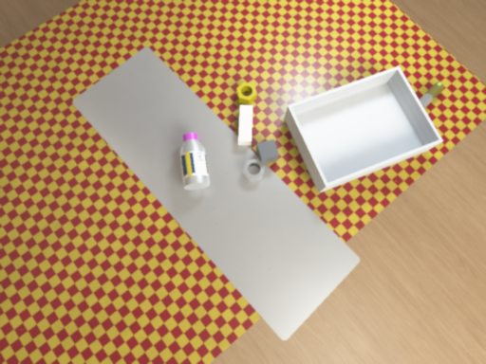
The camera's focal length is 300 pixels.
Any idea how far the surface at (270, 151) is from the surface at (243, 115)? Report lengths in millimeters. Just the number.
97
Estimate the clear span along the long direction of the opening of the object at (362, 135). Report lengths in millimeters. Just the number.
236
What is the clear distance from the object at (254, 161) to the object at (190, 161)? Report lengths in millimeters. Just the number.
67
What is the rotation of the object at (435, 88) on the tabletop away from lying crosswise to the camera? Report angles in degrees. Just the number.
44
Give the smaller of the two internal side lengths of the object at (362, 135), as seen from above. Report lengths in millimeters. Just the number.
165
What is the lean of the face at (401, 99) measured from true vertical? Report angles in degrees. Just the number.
1
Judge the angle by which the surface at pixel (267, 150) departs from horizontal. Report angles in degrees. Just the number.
0
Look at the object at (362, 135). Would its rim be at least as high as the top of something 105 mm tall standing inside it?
no
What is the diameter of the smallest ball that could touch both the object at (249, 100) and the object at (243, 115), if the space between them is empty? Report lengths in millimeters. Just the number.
14
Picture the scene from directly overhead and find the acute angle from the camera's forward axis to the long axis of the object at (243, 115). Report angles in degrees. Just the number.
0
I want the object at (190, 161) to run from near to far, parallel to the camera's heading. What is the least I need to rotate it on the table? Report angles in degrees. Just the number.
12
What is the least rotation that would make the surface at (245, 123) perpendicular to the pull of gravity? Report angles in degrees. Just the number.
0
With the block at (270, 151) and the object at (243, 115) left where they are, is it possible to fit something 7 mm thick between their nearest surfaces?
yes
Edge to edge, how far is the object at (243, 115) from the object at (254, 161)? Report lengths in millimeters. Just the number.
37
